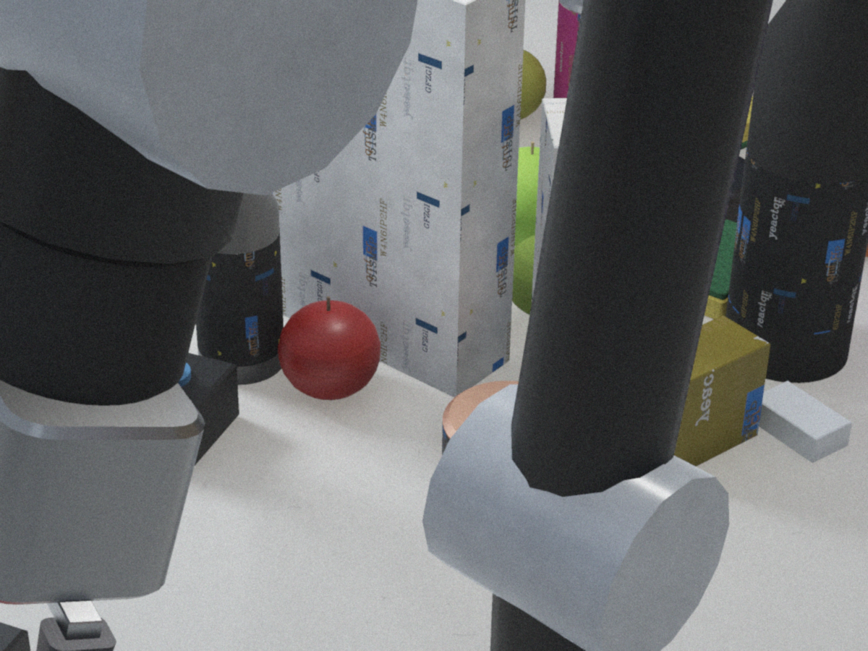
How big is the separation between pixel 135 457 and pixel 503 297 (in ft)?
2.378

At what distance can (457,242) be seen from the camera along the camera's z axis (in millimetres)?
1115

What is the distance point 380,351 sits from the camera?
1210 millimetres

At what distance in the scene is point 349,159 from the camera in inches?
45.22

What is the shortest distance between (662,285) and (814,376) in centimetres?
53.2

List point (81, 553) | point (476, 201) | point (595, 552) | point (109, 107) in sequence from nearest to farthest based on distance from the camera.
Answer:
point (109, 107) < point (81, 553) < point (595, 552) < point (476, 201)

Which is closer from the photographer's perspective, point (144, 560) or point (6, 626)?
point (144, 560)

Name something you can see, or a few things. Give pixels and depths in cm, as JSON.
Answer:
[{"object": "block", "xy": [803, 422], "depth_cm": 112.9}]

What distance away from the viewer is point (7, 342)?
46.2cm

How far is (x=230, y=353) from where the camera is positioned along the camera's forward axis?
117.7 centimetres

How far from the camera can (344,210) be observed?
117.3 cm

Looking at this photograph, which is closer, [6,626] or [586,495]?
[586,495]

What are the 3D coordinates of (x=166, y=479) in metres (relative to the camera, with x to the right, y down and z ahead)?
(-0.073, 0.042, 0.477)

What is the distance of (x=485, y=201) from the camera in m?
1.120

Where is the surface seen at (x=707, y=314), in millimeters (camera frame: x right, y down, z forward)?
(199, -8, 1268)

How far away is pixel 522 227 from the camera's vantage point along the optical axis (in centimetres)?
131.2

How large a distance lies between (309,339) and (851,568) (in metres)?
0.370

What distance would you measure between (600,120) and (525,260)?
560 millimetres
